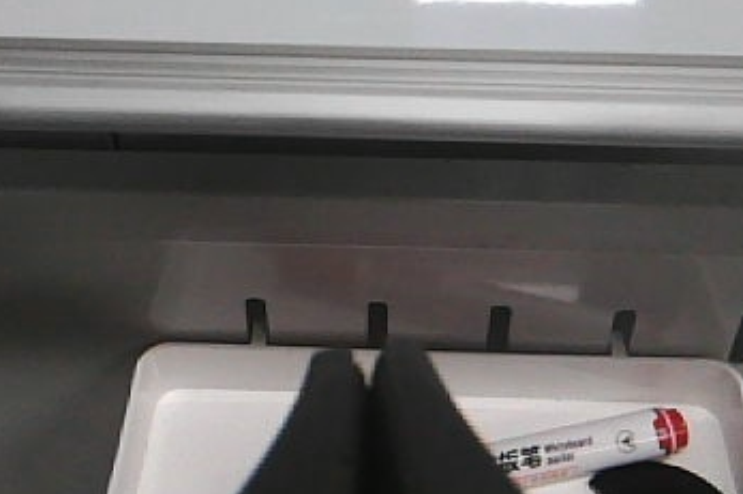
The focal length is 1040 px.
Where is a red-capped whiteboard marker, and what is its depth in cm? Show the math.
Pixel: (589, 448)
Edges: (586, 421), (597, 471)
Span in pixels = sqrt((597 - 586)**2 + (471 - 421)**2) = 51 px
True span ~ 1.6 cm
Depth = focal length * true span / span in pixels = 1040 * 1.6 / 51 = 32.6 cm
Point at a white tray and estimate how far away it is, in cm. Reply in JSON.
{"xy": [183, 465], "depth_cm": 34.9}
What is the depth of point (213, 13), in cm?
24.6
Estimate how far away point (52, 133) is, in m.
0.257
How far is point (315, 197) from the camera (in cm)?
30.8
